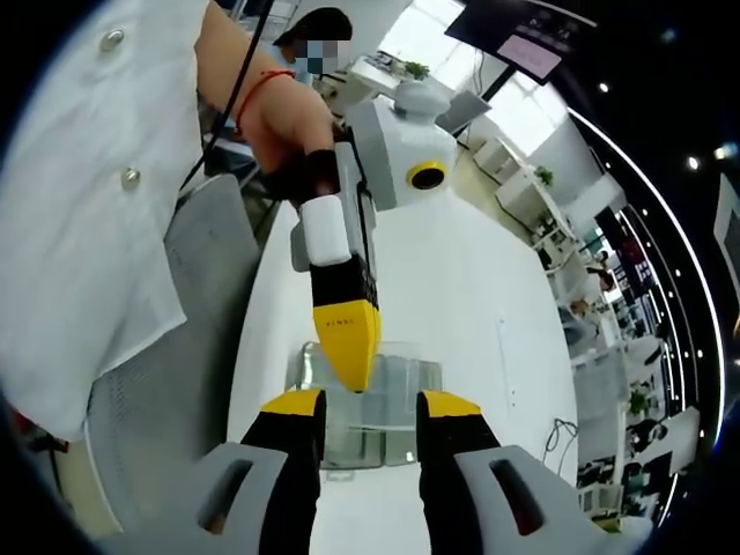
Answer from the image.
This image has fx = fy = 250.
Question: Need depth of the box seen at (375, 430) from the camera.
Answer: Roughly 29.0 cm.

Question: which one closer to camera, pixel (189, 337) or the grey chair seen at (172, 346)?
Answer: The grey chair seen at (172, 346) is nearer the lens.

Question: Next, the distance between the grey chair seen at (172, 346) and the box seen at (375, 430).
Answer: Straight line: 27.0 cm.

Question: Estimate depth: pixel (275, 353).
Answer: 30.4 cm.

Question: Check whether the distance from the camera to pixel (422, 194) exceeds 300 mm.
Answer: no

